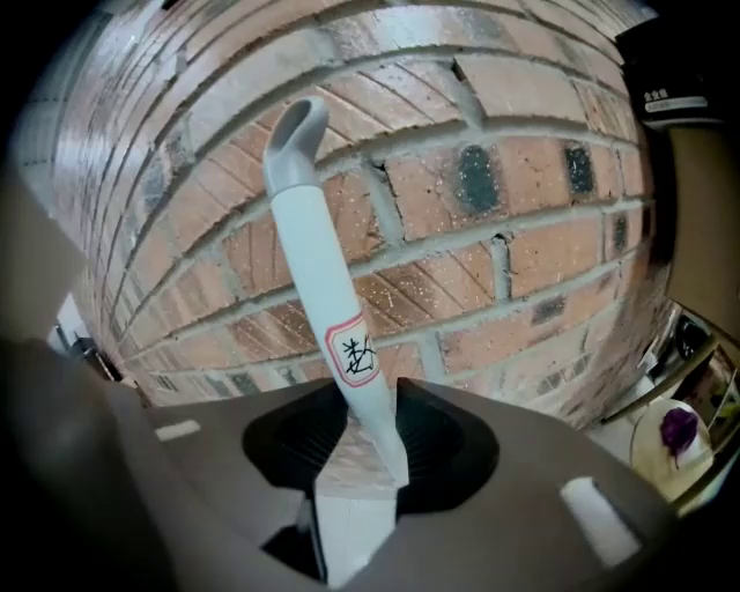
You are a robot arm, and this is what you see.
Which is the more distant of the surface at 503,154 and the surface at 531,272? The surface at 531,272.
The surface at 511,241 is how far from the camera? 9 cm.
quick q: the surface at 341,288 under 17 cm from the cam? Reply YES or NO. YES.
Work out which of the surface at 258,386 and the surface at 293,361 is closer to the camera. The surface at 293,361.
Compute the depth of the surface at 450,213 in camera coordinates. 9 cm.
